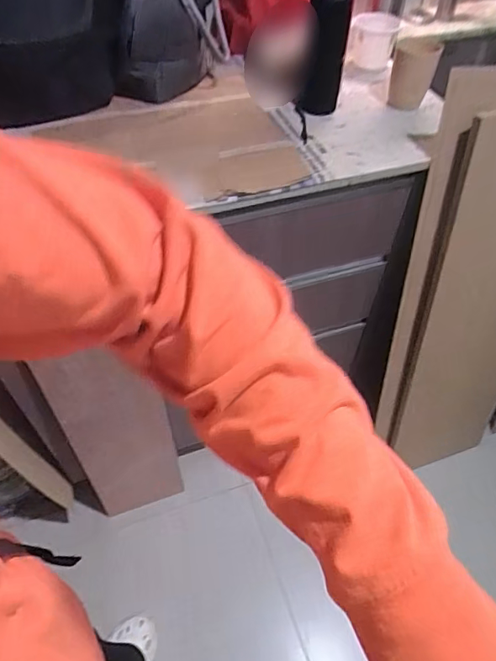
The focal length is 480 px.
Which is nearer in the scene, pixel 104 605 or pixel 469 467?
pixel 104 605

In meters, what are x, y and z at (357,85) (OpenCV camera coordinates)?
(0.225, -0.502, 0.981)

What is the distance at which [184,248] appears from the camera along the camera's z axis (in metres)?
0.227

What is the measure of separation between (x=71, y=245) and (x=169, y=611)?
126.1 centimetres

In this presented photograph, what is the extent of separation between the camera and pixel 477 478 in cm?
146.1

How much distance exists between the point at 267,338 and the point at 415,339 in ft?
2.957

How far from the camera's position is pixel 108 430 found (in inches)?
39.69

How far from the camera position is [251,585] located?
4.075 ft

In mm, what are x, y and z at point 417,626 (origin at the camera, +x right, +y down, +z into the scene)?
(76, 132, 214)

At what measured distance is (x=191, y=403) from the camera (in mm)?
249

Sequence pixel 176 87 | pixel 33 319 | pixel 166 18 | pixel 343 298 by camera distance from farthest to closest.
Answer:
1. pixel 343 298
2. pixel 176 87
3. pixel 166 18
4. pixel 33 319

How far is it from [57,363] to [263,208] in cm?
44.0

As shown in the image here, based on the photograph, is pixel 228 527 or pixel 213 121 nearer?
pixel 213 121

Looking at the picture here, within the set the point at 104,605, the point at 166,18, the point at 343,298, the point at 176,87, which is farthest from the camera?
the point at 104,605

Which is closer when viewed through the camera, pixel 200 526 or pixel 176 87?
pixel 176 87

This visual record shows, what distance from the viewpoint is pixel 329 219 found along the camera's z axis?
2.795 feet

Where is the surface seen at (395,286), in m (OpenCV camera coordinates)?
(0.328, -0.098, 1.065)

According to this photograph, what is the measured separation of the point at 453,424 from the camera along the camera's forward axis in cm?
132.3

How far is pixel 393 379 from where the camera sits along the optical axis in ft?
3.714

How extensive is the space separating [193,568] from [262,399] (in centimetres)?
120.5

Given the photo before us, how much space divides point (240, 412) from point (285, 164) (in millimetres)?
621

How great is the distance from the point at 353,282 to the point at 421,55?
0.428 metres

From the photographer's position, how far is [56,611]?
17.23 inches
